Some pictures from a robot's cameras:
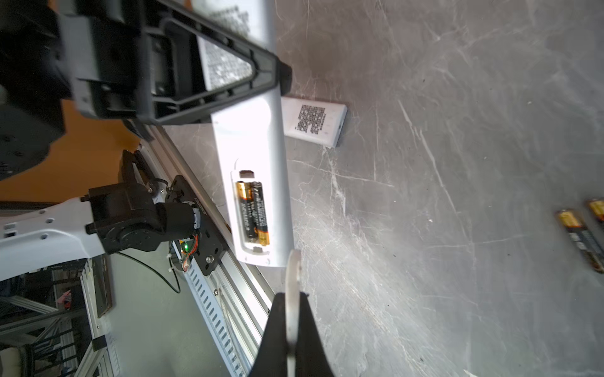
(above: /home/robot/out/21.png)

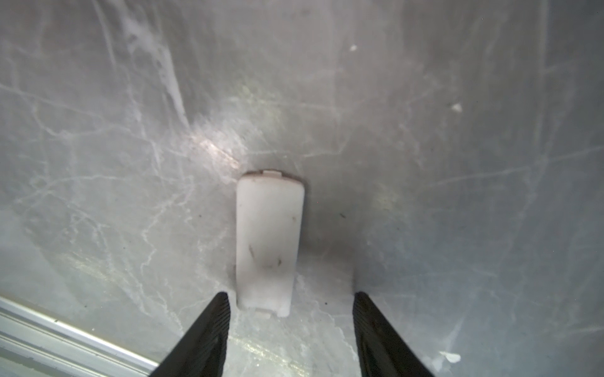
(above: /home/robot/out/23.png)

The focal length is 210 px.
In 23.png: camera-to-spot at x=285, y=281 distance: 9.0cm
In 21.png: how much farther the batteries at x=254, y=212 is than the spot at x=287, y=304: 7.5cm
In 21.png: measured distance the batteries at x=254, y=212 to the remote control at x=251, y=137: 5.0cm
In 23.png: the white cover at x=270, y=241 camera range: 8.3cm
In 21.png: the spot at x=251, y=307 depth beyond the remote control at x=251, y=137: 18.2cm
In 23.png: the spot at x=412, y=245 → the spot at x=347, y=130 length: 5.4cm
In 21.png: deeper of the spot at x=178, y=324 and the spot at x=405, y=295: The spot at x=178, y=324
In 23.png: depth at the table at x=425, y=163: 7.2cm
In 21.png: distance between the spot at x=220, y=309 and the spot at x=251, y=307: 6.7cm
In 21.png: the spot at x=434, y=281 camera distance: 20.2cm
